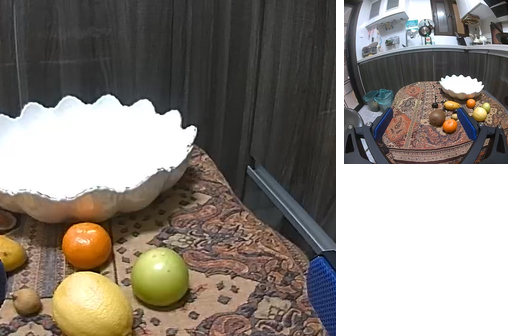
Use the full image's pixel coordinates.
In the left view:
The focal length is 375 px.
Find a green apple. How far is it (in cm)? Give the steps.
Pixel: (160, 276)
Opposite edges: (131, 277), (189, 277)
Apparent size = 189 - 131 = 58 px
Actual size ≈ 4.6 cm
Depth = focal length · actual size / apparent size = 375 · 4.6 / 58 = 29.7 cm
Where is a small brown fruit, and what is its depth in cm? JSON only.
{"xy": [27, 301], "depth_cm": 26.7}
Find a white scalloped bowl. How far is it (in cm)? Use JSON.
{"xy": [29, 196], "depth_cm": 32.6}
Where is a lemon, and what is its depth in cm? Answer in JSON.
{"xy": [93, 310], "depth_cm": 23.2}
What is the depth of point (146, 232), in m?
0.380
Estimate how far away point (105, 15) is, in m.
0.871
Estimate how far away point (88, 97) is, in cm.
94.8
